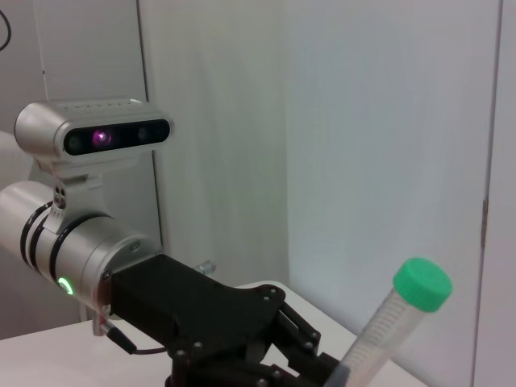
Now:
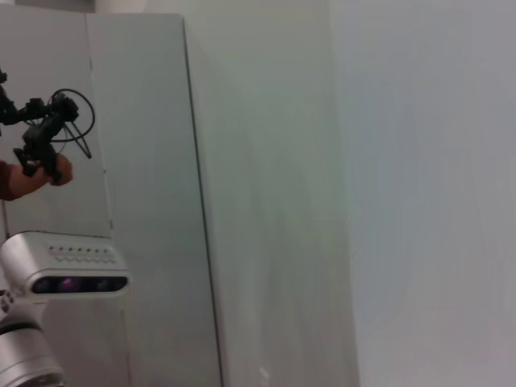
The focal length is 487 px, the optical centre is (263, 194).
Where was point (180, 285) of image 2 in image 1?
[126, 194]
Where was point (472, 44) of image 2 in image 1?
out of view
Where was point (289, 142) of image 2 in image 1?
[237, 49]
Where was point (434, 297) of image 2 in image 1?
[359, 193]
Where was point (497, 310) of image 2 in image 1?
[410, 201]
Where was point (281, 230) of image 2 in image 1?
[227, 141]
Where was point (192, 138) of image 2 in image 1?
[137, 42]
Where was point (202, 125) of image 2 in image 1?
[149, 28]
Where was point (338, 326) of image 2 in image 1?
[277, 231]
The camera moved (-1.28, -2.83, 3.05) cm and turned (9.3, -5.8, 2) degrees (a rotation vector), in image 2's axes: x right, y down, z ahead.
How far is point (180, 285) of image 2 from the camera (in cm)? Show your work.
In image 1: (126, 194)
Lens distortion: small
With the camera's turn undone = (126, 194) rotated by (-9.3, 5.8, -2) degrees = (178, 277)
Shift in y = 277 - 285 = -8 px, too small to triangulate
Depth by eye ≈ 214.4 cm
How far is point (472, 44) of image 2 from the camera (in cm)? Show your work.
In image 1: out of view, so can't triangulate
Depth by eye ≈ 49.2 cm
